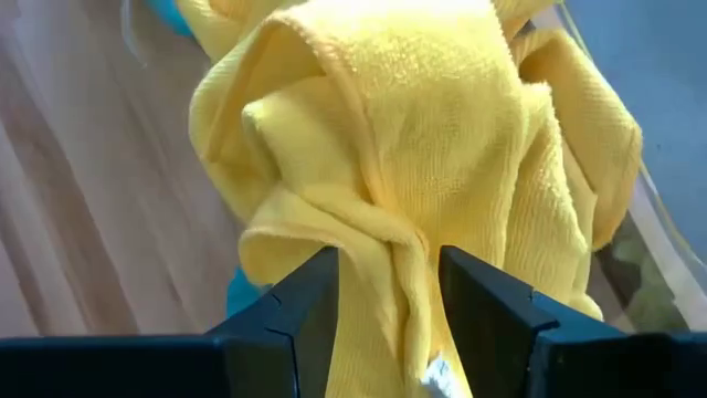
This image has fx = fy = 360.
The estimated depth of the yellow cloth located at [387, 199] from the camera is 11.7 centimetres.
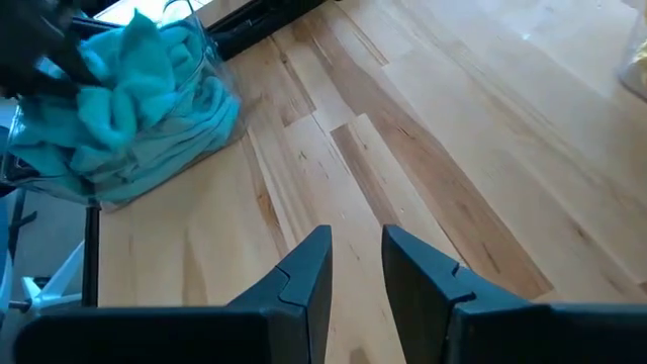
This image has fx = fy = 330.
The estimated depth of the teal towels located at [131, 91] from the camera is 31.8 centimetres.
